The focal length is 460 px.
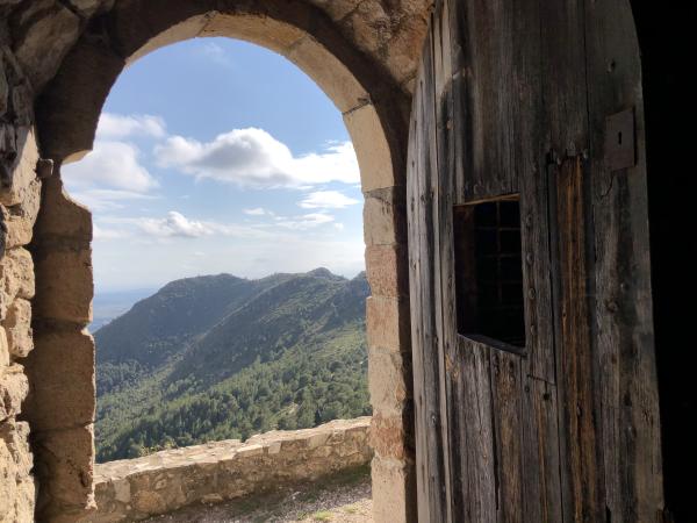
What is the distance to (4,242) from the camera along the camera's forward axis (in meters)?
1.46

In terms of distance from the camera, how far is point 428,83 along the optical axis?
1.86 metres

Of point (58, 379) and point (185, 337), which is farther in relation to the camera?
point (185, 337)

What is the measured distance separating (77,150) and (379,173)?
1.45 m

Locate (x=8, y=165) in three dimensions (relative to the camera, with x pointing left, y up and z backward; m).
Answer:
(1.07, 0.30, -1.44)

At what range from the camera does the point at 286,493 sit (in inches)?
182

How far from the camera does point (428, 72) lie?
1.85 meters

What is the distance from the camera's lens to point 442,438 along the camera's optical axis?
1.77m

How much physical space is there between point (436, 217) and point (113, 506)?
4.09 meters

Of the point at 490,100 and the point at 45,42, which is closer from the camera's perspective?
the point at 490,100

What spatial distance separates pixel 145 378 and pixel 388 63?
4027cm

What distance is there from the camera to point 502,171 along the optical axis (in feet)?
4.20

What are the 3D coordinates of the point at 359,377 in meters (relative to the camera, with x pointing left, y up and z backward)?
(-0.33, -3.47, -13.80)

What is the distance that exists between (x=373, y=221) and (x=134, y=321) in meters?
53.0

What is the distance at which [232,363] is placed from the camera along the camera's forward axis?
98.1 feet

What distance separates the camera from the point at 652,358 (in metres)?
0.79

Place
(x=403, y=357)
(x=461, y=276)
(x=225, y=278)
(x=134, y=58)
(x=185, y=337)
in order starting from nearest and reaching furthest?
(x=461, y=276) → (x=134, y=58) → (x=403, y=357) → (x=185, y=337) → (x=225, y=278)

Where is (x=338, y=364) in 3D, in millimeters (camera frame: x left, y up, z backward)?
(359, -3742, -16750)

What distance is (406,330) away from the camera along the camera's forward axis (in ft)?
8.19

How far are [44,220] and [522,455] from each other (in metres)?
1.88

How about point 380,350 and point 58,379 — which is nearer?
point 58,379

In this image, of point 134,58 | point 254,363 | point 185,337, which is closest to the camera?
point 134,58

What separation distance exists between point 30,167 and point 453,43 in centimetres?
155
